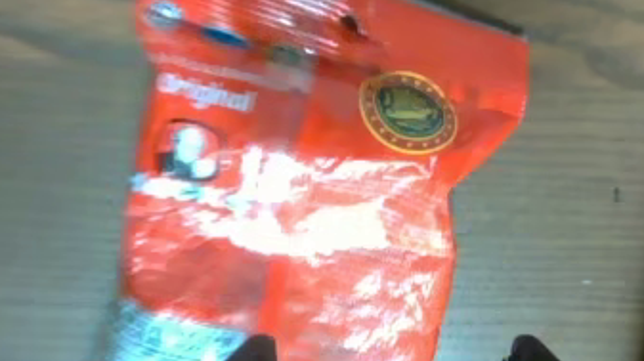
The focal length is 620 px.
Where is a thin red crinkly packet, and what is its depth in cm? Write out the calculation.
Location: (339, 92)
Endpoints: (130, 189), (454, 245)
Size in the image = sqrt((454 - 130)**2 + (245 - 189)**2) = 329 px
Physical size ~ 9.0 cm
Depth = focal length * physical size / size in the image = 620 * 9.0 / 329 = 17.0 cm
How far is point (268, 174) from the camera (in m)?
0.164
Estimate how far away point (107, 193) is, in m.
0.192
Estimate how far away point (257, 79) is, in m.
0.165
